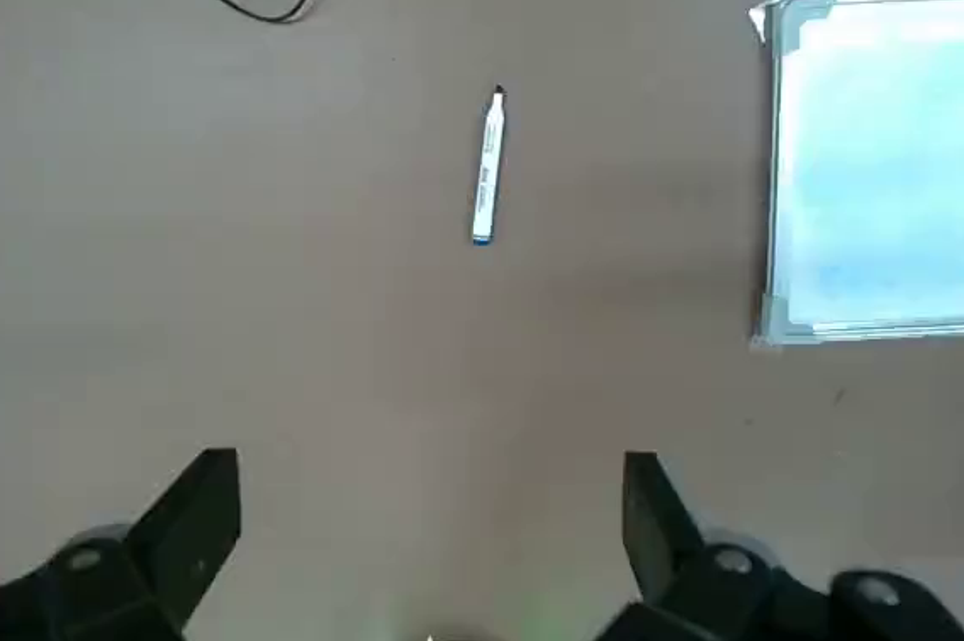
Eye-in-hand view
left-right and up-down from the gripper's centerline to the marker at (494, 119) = Right 0.022 m and up 0.108 m
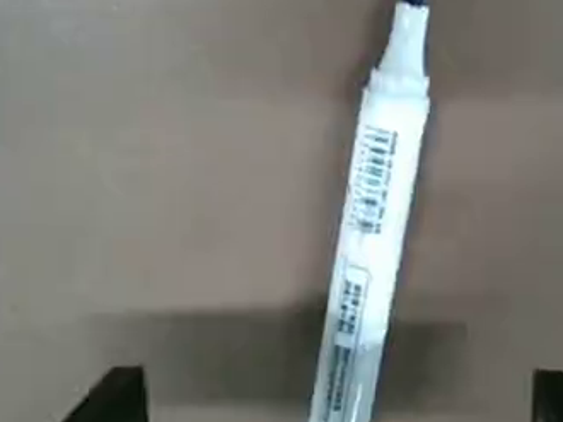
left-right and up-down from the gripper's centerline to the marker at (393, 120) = Right 0.012 m and up 0.061 m
